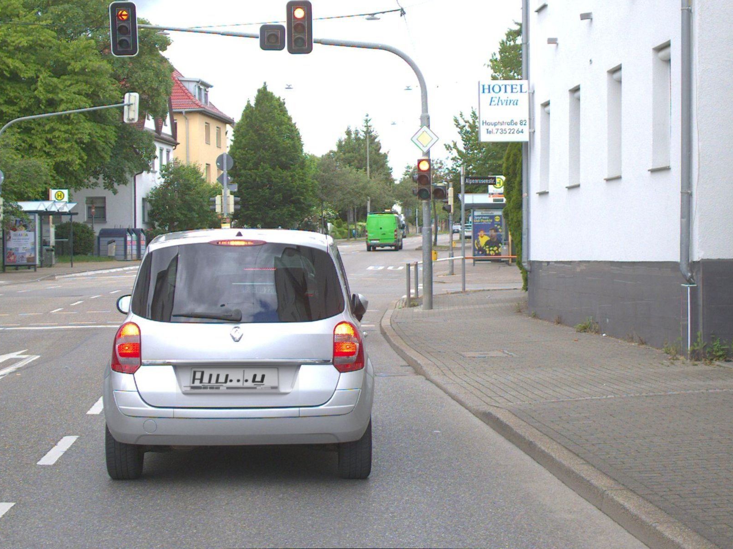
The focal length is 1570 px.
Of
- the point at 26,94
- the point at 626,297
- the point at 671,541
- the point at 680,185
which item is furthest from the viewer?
the point at 26,94

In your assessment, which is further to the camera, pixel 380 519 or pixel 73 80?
pixel 73 80

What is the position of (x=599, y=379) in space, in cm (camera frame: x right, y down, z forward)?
(233, 104, 1568)

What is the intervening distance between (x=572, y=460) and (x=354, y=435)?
65.6 inches

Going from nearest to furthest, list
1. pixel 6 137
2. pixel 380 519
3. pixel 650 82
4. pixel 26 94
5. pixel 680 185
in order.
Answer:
pixel 380 519
pixel 680 185
pixel 650 82
pixel 6 137
pixel 26 94

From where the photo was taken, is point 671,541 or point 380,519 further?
point 380,519

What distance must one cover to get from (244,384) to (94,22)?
69587 millimetres

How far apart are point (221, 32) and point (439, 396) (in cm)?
1730

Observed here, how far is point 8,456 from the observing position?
10.8 m

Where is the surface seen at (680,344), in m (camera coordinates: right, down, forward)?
(3.57, 0.80, 17.92)

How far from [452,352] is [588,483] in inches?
389

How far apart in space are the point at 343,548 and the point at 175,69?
72574mm

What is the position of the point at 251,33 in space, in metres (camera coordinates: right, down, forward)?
(-2.27, -4.75, 31.02)

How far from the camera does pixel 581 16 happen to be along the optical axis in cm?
2314

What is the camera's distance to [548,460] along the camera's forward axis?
10.5 m

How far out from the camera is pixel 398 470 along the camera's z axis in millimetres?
10404

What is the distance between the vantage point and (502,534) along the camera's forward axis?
816 cm

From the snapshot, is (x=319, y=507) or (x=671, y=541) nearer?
(x=671, y=541)

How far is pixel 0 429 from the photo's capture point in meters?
12.3

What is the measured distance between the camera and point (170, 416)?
9.06 meters

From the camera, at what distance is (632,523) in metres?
8.18

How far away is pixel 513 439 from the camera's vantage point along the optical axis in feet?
39.0

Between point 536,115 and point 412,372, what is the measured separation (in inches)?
352
